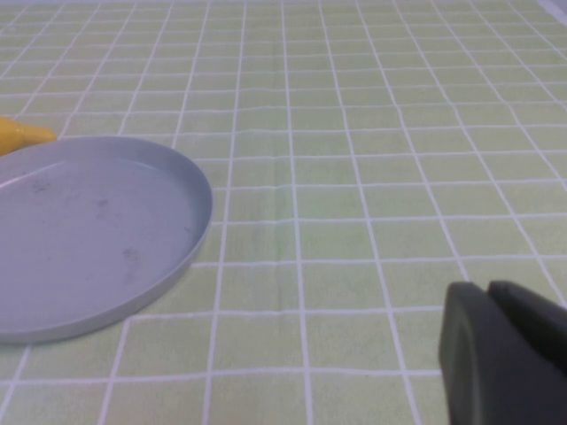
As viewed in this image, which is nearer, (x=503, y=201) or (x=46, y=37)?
(x=503, y=201)

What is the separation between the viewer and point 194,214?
380 millimetres

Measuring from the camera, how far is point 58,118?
516mm

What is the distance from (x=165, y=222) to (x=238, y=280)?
7.7 cm

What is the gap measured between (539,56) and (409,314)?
44.9 cm

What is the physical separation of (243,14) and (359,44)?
0.194 m

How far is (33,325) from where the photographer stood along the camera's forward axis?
30.4 centimetres

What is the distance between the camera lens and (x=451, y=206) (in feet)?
1.292

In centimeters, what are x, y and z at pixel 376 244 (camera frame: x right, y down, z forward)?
(6.4, 1.4, 36.1)

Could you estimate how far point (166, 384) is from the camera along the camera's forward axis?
0.276 m

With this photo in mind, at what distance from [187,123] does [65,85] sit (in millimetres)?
168

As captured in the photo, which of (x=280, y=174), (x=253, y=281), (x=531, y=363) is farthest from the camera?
(x=280, y=174)

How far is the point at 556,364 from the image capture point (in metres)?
0.083

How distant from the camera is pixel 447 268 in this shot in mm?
341

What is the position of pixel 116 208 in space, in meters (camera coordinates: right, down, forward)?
(-0.120, -0.011, 0.390)

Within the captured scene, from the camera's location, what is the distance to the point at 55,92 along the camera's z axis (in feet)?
1.844

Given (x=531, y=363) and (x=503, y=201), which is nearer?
(x=531, y=363)
